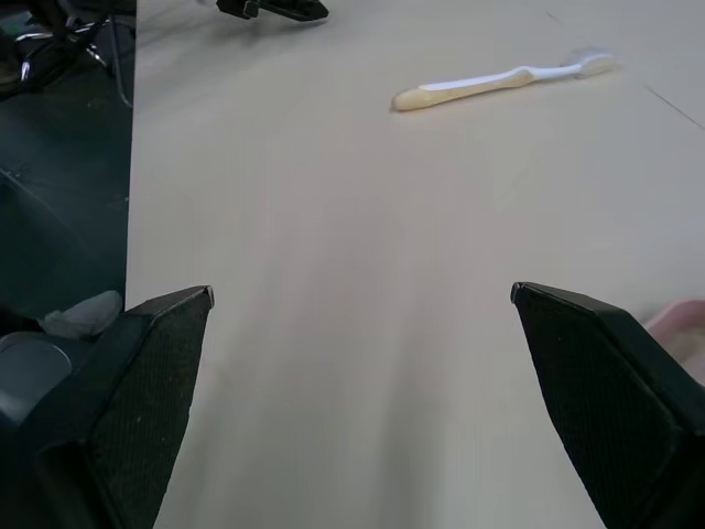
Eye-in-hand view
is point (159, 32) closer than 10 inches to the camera No.
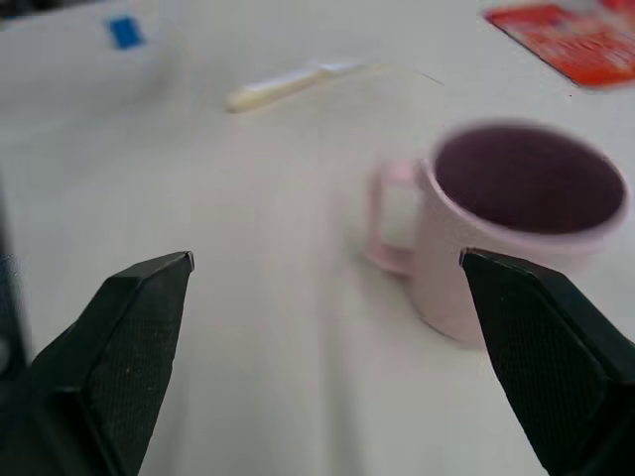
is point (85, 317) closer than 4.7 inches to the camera Yes.
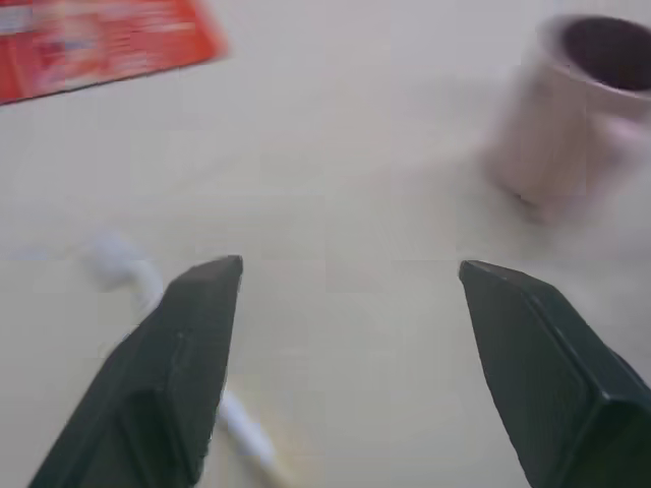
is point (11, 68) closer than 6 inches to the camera No.
